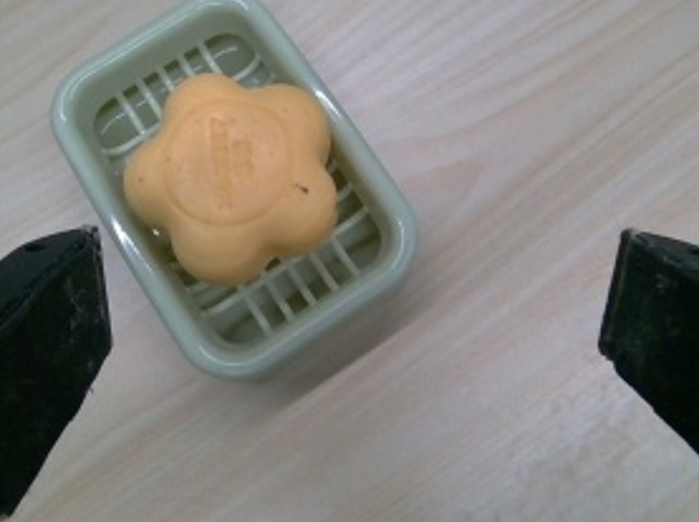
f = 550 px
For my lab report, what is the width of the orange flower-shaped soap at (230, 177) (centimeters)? 6.6
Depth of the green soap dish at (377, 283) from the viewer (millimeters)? 169
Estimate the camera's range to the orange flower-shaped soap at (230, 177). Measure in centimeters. 15.7
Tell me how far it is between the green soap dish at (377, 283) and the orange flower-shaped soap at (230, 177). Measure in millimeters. 55
